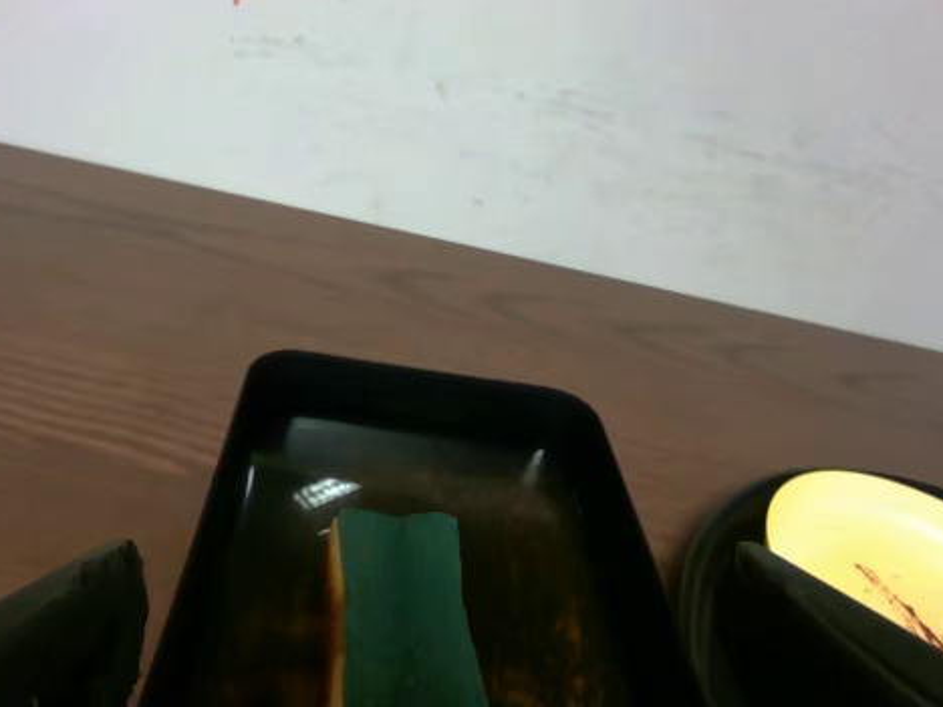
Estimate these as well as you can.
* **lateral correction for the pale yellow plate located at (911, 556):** right
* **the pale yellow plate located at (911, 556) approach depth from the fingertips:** 0.200 meters
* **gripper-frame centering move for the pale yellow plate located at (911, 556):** right: 0.264 meters and down: 0.190 meters
